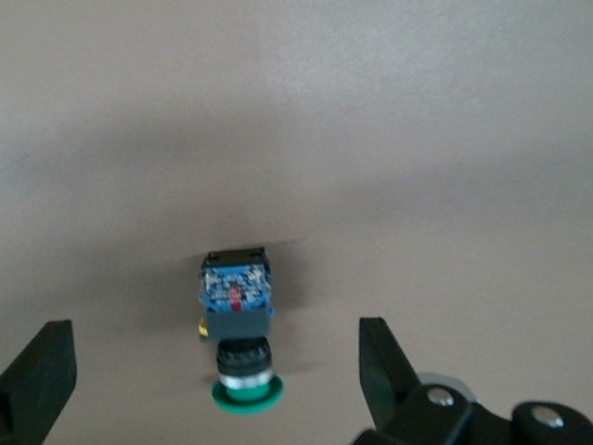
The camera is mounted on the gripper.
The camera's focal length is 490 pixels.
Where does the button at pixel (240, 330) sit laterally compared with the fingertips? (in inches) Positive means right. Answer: 0.3
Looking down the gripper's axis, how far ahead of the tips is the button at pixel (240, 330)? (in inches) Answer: 3.0
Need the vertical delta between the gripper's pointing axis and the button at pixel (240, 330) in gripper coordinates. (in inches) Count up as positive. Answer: -1.6
